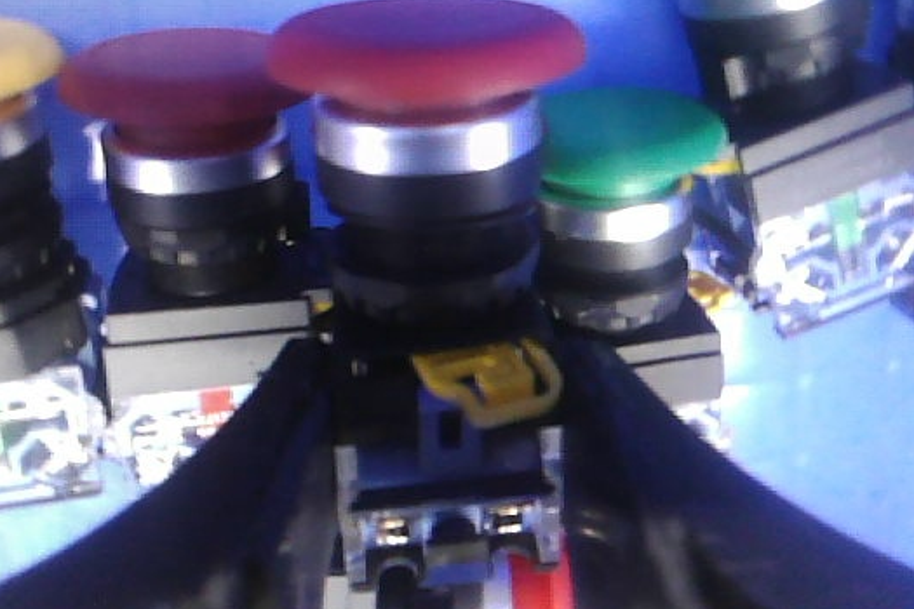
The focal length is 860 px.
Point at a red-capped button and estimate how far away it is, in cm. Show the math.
Pixel: (394, 56)
Edges: (268, 64), (583, 45)
Span in the image = √((583 − 268)² + (64 − 45)²) = 316 px
Actual span ≈ 3.7 cm
Depth = focal length × actual span ÷ span in the image = 860 × 3.7 ÷ 316 = 10.1 cm
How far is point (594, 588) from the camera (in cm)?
9.1
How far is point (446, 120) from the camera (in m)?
0.096
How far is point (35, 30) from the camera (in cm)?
12.8
